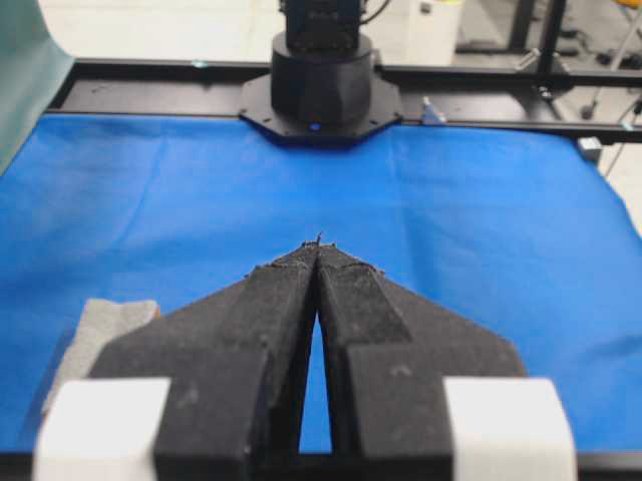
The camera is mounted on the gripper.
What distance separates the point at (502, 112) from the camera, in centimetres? 80.4 centimetres
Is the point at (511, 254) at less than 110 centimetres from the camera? yes
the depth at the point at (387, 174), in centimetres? 69.1 centimetres
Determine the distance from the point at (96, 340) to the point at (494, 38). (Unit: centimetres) 297.5 centimetres
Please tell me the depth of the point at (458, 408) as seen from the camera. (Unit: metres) 0.077 metres
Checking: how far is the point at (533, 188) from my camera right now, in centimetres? 67.4 centimetres
